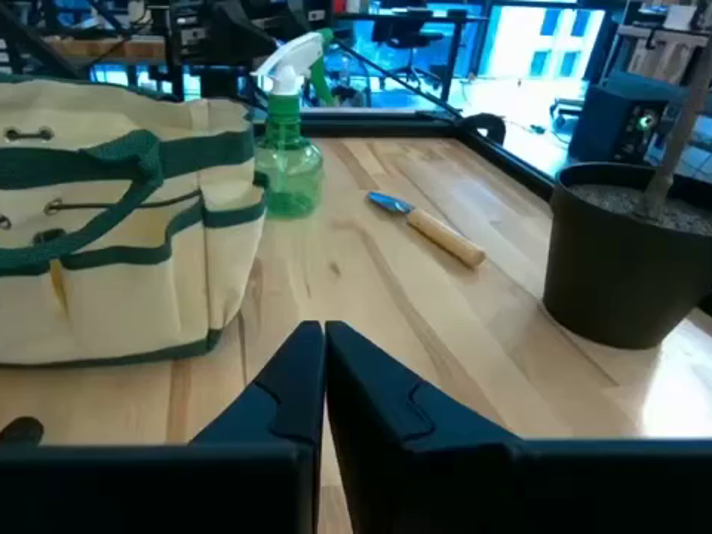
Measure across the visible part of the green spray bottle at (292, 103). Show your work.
True size ~ 16.4 cm
Opposite edges: (292, 40), (292, 217)
Size in pixels = 217 - 40 = 177 px
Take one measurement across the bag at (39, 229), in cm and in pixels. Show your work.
True size ~ 17.1 cm
Opposite edges: (39, 80), (39, 364)
Size in pixels = 364 - 80 = 284 px
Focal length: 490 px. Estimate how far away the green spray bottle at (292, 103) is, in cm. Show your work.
Depth = focal length * true size / size in pixels = 490 * 16.4 / 177 = 45.4 cm
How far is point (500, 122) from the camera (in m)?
0.721
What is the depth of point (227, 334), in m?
0.328
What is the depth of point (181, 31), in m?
0.472
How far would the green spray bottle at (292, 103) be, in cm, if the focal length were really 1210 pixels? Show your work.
Depth = focal length * true size / size in pixels = 1210 * 16.4 / 177 = 112.1 cm
